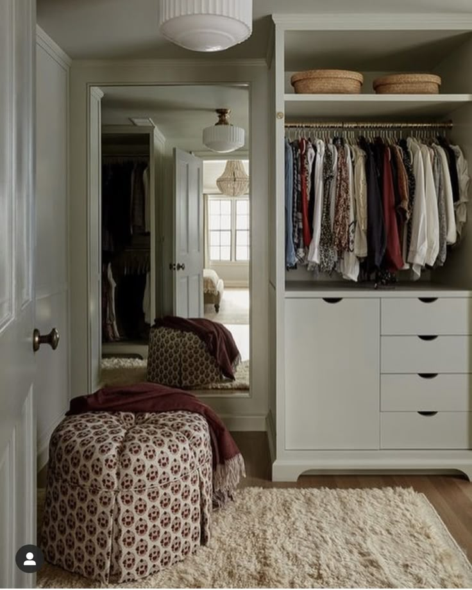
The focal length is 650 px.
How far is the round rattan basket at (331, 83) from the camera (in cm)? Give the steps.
Endpoints: (290, 81), (363, 81)
True size ≈ 37.3 cm
Size in the image = 363 - 290 = 73 px
Depth = focal length × true size / size in the image = 650 × 37.3 / 73 = 332.1 cm
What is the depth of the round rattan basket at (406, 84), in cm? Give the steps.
Endpoints: (372, 83), (441, 83)
True size ≈ 35.2 cm
Size in the image = 441 - 372 = 69 px
Depth = focal length × true size / size in the image = 650 × 35.2 / 69 = 331.6 cm
